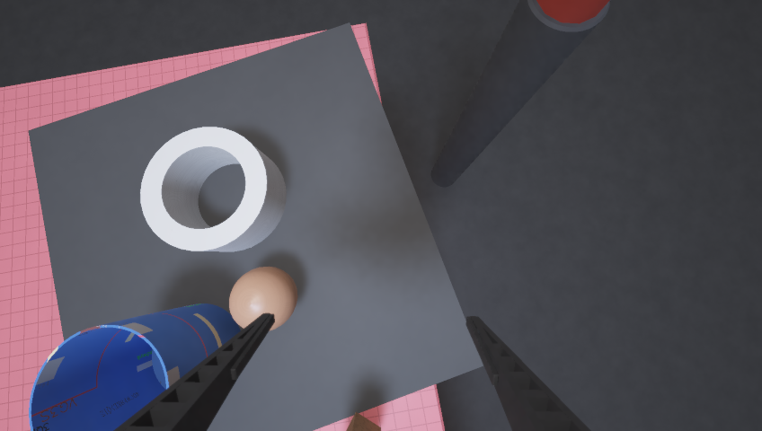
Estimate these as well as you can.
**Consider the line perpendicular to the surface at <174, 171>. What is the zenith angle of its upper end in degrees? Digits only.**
90

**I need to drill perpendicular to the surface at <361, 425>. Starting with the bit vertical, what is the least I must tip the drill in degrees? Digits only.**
90

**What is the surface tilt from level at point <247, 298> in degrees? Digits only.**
9

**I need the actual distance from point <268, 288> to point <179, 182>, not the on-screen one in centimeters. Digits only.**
14.2

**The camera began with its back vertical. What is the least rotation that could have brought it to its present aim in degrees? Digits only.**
81

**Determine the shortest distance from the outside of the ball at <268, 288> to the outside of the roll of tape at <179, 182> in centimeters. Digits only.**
2.7

